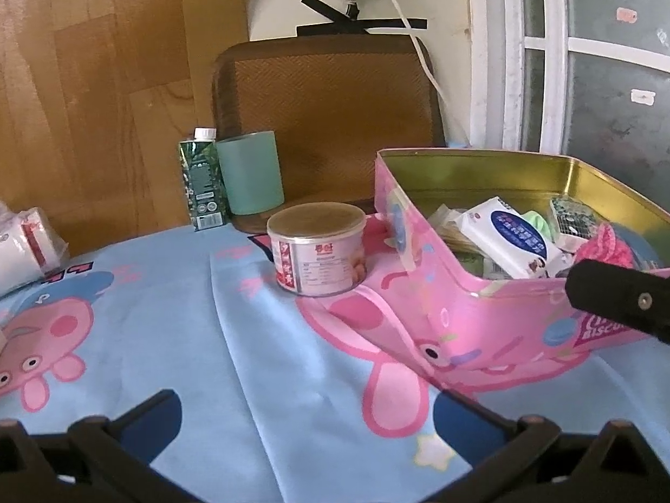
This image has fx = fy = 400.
Say which is nearer to the lens: the brown chair at pixel (330, 106) or the round can at pixel (317, 255). Answer: round can
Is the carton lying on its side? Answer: No, the carton is standing upright.
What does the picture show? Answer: A table with a blue cartoon-print cloth holds a round can, a carton, a cup and an open tin of small items, with a brown chair behind it.
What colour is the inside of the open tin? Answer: Gold
Which of the teal cup at pixel (249, 174) or the white wet-wipe pack at pixel (509, 236) is the shorter distance from the camera? Answer: white wet-wipe pack
